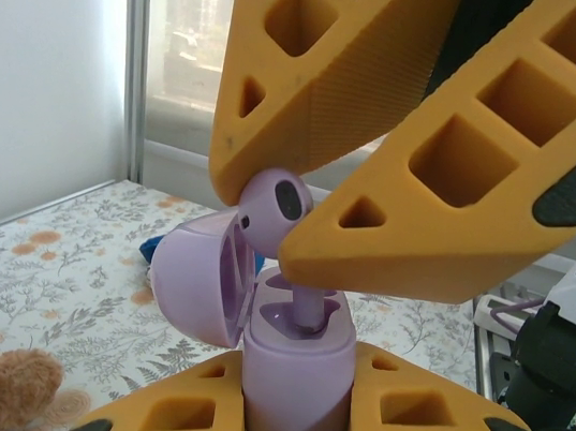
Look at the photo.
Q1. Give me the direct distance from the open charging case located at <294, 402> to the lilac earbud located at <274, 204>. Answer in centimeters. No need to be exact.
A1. 3cm

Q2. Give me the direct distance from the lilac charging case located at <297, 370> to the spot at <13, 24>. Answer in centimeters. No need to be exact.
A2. 75cm

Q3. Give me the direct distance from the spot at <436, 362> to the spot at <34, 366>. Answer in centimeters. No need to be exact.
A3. 44cm

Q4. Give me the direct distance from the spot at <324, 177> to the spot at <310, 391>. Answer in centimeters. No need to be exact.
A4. 73cm

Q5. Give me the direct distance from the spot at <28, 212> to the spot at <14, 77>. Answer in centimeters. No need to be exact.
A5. 21cm

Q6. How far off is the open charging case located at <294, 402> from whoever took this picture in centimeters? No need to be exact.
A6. 7cm

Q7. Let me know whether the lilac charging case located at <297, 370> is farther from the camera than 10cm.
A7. no

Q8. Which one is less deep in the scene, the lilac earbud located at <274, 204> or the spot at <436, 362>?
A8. the lilac earbud located at <274, 204>

